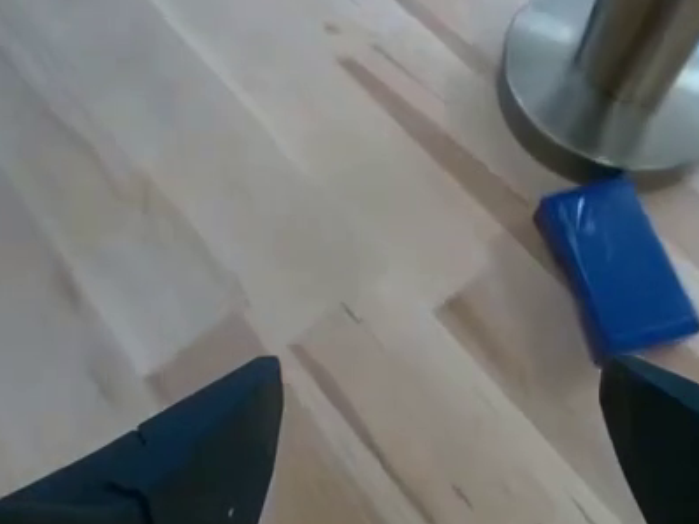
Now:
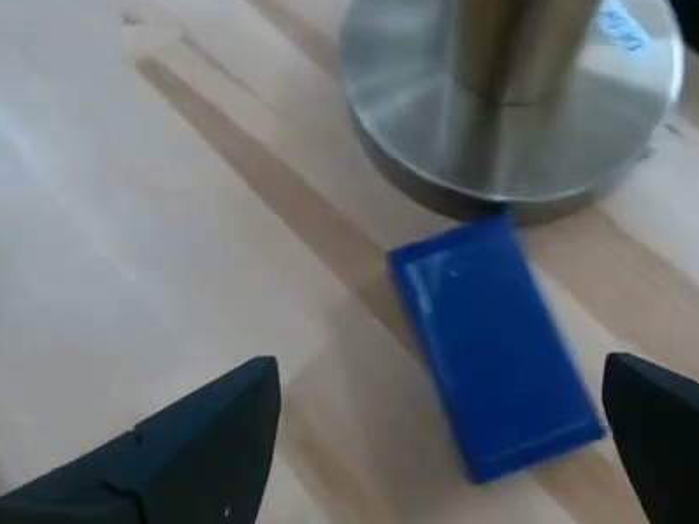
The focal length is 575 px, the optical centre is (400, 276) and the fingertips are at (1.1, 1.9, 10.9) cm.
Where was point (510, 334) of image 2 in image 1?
[633, 256]
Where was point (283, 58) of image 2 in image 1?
[448, 65]
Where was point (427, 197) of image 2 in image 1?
[559, 165]
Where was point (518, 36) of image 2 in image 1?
[648, 47]
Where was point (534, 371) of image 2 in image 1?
[652, 281]
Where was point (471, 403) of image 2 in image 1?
[606, 299]
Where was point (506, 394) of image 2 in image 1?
[632, 295]
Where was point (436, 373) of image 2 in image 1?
[576, 281]
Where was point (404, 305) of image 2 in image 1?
[546, 237]
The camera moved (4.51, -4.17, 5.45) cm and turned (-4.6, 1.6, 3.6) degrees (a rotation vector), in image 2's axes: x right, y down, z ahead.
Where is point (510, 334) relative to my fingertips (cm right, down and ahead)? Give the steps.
Match in image 1: (633, 256)
Lens distortion: small
Without the rotation = (633, 256) rotated by (4.6, -1.6, -3.6) degrees = (613, 196)
Disparity in y = 196 - 334 = -138 px
Pixels from centre = 196 - 276 = -80 px
Depth = (focal length * move down - pixels from centre * move ahead) / disparity = (575 * (-4.17) - (-80) * 5.45) / (-138) = (-2397.75 - (-436)) / (-138) = -1961.75 / (-138) = 14.2 cm
Right of the camera = (x - centre x) * depth / focal length = (510 - 400) * 14.2 / 575 = 2.7 cm
Down from the camera = (y - centre y) * depth / focal length = (334 - 276) * 14.2 / 575 = 1.4 cm
From the fingertips = (right, down, depth) - fingertips = (2.7, 1.4, 14.2) - (1.1, 1.9, 10.9) = (1.6, -0.5, 3.3) cm
Between the fingers? no
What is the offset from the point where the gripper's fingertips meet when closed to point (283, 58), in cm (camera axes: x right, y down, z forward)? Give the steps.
Match in image 1: (448, 65)
Lens distortion: small
Without the rotation = (448, 65) rotated by (4.6, -1.6, -3.6) degrees = (418, 9)
Disparity in x = 418 - 283 = 135 px
Pixels from centre = 418 - 400 = 18 px
Depth = (focal length * move right - pixels from centre * move ahead) / disparity = (575 * 4.51 - 18 * 5.45) / 135 = (2593.25 - 98.1) / 135 = 2495.15 / 135 = 18.5 cm
Right of the camera = (x - centre x) * depth / focal length = (283 - 400) * 18.5 / 575 = -3.8 cm
Down from the camera = (y - centre y) * depth / focal length = (58 - 276) * 18.5 / 575 = -7.0 cm
From the fingertips = (right, down, depth) - fingertips = (-3.8, -7.0, 18.5) - (1.1, 1.9, 10.9) = (-4.9, -8.9, 7.6) cm
Between the fingers? no
